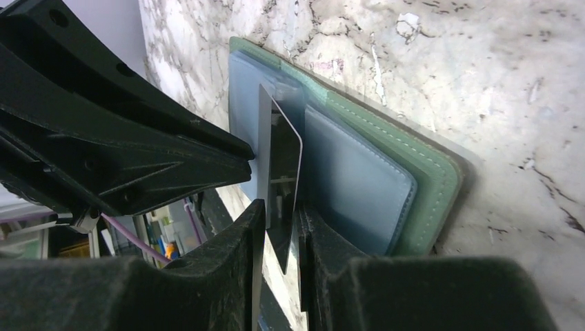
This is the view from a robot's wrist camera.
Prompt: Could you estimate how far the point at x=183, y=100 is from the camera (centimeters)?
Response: Roughly 38cm from the viewpoint.

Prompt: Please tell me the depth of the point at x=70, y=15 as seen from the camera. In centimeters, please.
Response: The camera is 14cm from the point at x=70, y=15.

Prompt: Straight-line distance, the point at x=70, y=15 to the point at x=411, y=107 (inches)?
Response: I get 6in.

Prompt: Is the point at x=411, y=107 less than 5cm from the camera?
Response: no

